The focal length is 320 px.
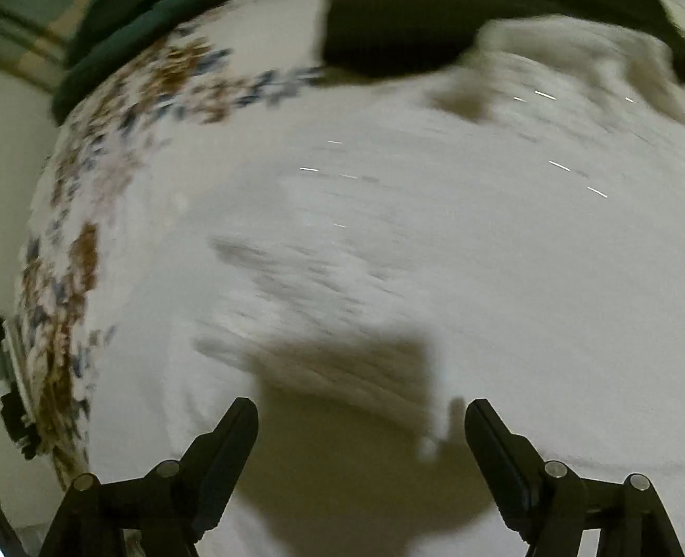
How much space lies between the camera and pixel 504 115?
0.124m

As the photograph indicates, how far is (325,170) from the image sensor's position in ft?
0.493

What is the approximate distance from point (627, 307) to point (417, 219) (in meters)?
0.094

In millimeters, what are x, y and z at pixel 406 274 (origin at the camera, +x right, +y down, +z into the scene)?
(25, -2, 125)

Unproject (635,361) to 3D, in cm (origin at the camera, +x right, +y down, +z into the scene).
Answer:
(11.0, 2.7, 8.1)

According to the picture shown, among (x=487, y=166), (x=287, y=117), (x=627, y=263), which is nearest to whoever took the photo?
(x=627, y=263)

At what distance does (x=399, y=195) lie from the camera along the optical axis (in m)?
0.134

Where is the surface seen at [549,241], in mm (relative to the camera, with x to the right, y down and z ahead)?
(79, -17, 106)

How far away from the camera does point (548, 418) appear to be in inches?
3.61

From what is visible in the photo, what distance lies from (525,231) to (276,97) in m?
0.164

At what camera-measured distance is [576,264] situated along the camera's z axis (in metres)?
0.100

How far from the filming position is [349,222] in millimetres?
139

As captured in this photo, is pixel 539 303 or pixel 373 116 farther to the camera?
pixel 373 116

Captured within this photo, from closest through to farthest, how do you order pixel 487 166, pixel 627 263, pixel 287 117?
pixel 627 263, pixel 487 166, pixel 287 117

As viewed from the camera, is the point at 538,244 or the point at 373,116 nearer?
the point at 538,244

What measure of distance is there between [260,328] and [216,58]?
10.05 inches

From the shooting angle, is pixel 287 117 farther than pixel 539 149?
Yes

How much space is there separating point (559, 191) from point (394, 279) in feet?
0.262

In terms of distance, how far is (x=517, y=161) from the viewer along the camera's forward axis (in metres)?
0.117

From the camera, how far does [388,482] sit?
0.110 metres

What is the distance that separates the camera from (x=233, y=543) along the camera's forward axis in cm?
12.8

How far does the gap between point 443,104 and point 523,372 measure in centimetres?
12.6

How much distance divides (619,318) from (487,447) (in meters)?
0.073
